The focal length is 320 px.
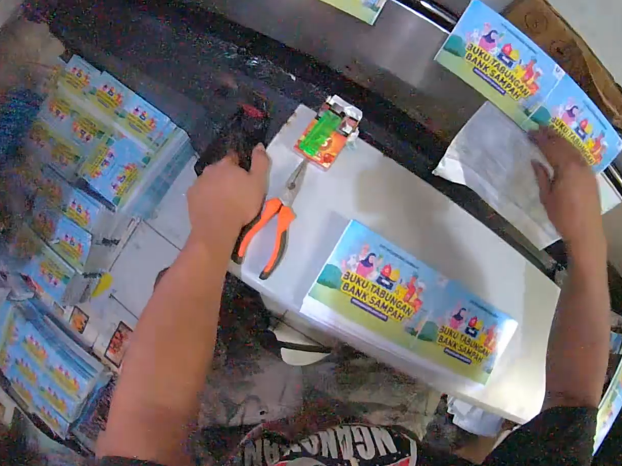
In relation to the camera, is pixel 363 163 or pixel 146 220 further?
pixel 146 220

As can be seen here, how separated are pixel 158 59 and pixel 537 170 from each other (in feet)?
3.442

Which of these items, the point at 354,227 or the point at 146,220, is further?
the point at 146,220

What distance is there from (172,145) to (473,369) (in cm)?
97.3

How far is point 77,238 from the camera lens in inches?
30.99

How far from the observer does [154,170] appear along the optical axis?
34.79 inches

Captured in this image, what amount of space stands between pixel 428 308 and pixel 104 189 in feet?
3.025

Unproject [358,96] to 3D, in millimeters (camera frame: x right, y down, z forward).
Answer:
(95, -270, 580)

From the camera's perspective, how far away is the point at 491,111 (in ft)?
1.194

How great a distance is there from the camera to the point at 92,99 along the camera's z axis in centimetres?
78.3

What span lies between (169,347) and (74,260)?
77.2cm

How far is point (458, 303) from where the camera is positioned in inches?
15.25

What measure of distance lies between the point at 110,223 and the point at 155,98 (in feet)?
1.401

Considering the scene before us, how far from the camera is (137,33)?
782mm

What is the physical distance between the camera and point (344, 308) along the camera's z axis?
0.380 meters

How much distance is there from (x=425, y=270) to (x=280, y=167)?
0.230 metres

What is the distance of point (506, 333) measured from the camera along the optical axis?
15.51 inches

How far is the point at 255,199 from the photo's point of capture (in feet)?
1.236

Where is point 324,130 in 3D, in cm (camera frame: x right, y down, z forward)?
(1.8, -13.6, 40.0)

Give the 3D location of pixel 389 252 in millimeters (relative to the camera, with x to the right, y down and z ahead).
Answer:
(99, 26, 387)
